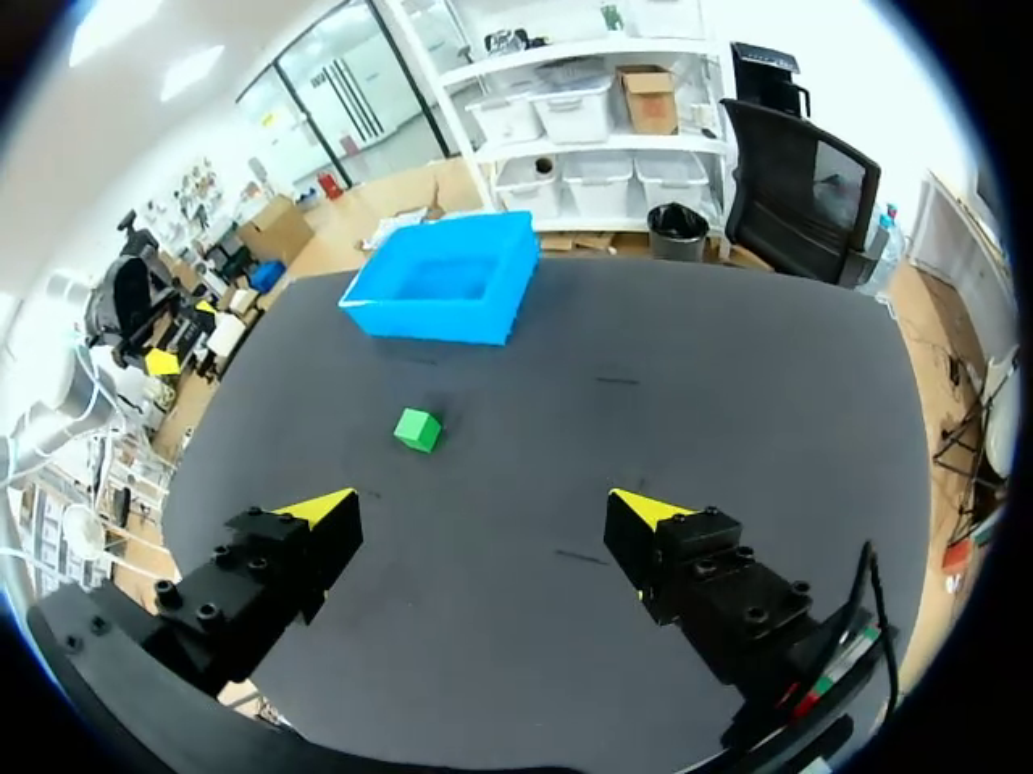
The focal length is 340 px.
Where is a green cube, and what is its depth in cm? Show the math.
Position in the image: (417, 429)
Endpoints: (398, 419), (437, 439)
Size in the image = sqrt((437 - 398)^2 + (439 - 419)^2) = 44 px
True size: about 4.2 cm
Distance from the camera = focal length * true size / size in the image = 340 * 4.2 / 44 = 32.5 cm
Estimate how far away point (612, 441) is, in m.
0.27
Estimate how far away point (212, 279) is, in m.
2.71
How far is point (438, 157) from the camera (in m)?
3.06
